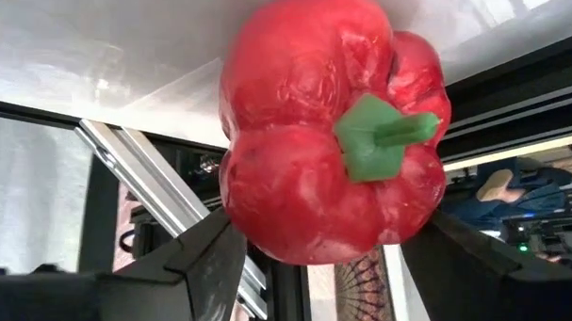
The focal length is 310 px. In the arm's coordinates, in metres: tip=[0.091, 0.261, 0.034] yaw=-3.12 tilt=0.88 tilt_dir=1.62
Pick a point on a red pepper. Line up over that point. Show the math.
Red pepper: pixel (335, 111)
Where the gripper would land: (313, 84)
Offset right in the image ~ 0.000 m
Offset up in the image ~ 0.045 m (measured parallel to the ground, though from here the point appears below the landing spot)
Image right, in the arm's axes = (cos(yaw), sin(yaw)) = (cos(-3.12), sin(-3.12)) = (-1.000, -0.022)
Image up, in the arm's axes = (-sin(yaw), cos(yaw)) = (0.022, -1.000)
Move = offset right * image right + offset up * image up = 0.000 * (-1.000, -0.022) + 0.045 * (0.022, -1.000) = (0.001, -0.045) m
Target = tip + move = (0.091, 0.261) + (0.001, -0.045) = (0.092, 0.216) m
Length of the move = sqrt(0.001**2 + (-0.045)**2) = 0.045 m
Lined up already (within 0.02 m)? 0.045 >= 0.02, so no
